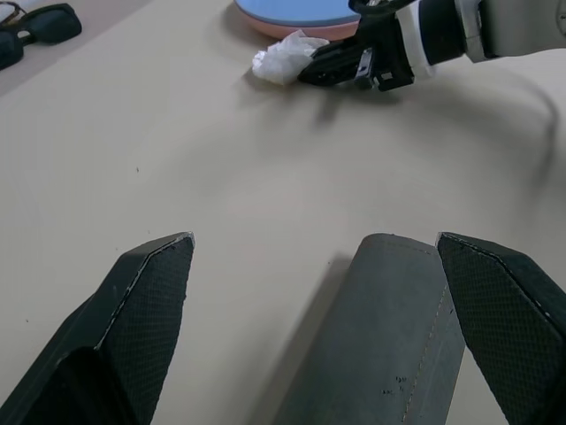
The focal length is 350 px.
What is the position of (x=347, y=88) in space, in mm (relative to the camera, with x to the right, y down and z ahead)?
(57, -113, 309)

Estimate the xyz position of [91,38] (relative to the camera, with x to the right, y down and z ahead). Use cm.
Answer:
(-23.6, -21.9, 42.6)

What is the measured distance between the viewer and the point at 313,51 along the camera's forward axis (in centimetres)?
30.3

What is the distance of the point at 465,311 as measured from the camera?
0.087m

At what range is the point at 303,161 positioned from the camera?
0.260m

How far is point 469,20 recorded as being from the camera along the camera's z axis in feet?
0.738

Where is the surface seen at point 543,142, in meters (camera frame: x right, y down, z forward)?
(0.189, -0.053, 0.250)

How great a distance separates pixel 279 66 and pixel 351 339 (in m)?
0.244

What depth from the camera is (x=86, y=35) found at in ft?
1.418

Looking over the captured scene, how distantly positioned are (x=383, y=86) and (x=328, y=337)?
8.44 inches

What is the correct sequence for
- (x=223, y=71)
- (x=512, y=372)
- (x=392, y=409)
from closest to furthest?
(x=512, y=372) < (x=392, y=409) < (x=223, y=71)

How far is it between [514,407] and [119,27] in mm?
526

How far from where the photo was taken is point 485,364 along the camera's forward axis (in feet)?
0.253

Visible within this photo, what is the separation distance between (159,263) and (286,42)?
293 mm

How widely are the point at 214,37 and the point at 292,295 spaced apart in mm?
322

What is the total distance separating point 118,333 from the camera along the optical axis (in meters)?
0.061

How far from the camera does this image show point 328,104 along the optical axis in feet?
0.977

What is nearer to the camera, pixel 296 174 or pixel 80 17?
pixel 296 174

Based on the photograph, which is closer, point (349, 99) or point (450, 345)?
point (450, 345)

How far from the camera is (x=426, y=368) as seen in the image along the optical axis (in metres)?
0.138

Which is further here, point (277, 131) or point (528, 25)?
point (277, 131)

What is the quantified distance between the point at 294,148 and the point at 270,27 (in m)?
0.156

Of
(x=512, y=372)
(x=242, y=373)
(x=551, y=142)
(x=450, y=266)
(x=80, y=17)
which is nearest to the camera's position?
(x=512, y=372)
